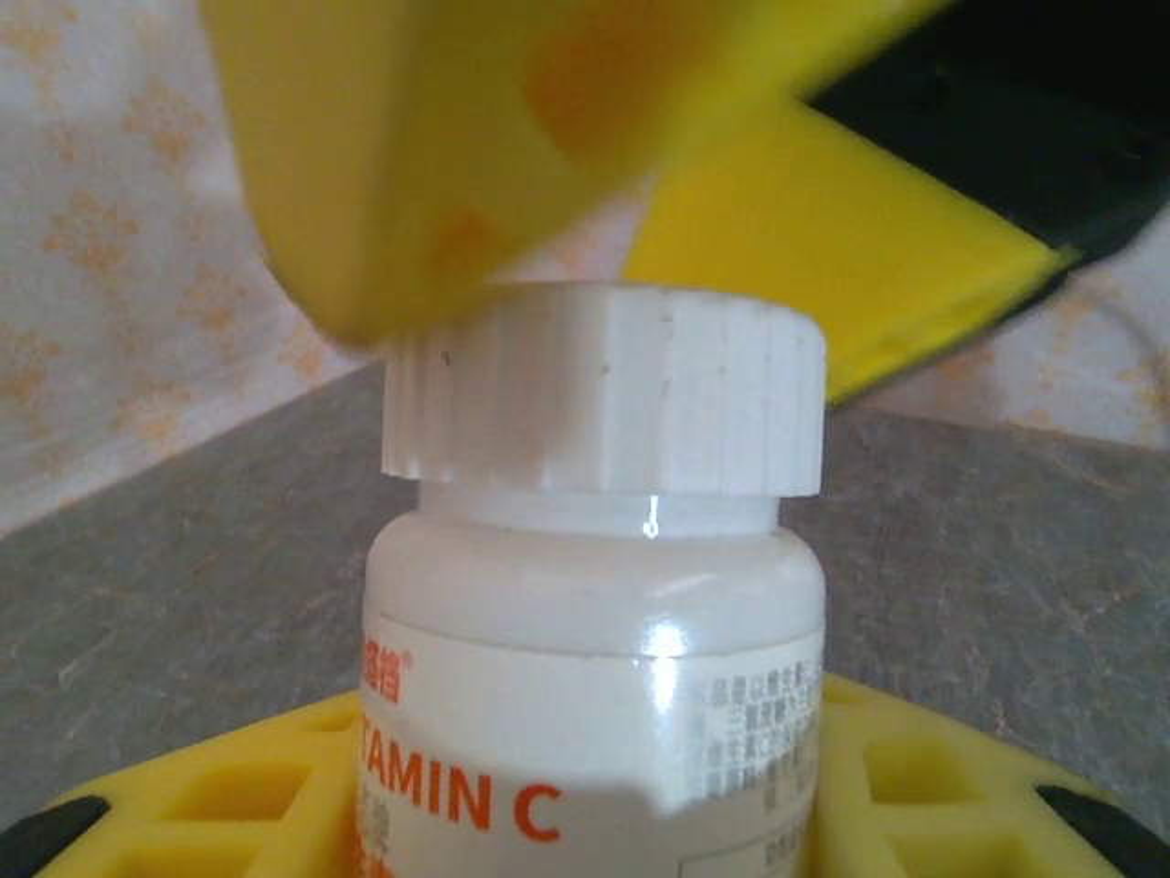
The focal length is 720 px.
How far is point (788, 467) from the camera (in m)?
0.065
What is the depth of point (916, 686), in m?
0.316
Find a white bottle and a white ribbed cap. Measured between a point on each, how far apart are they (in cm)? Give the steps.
White bottle: pixel (595, 622), depth: about 5.5 cm
White ribbed cap: pixel (587, 388), depth: about 5.7 cm
Difference in the image plane: about 1.8 cm
Depth difference = 5.7 - 5.5 = 0.2 cm
Total distance = sqrt(difference in the image plane^2 + depth difference^2) = sqrt(1.8^2 + 0.2^2) = 1.8 cm
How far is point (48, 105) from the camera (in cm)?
42.6
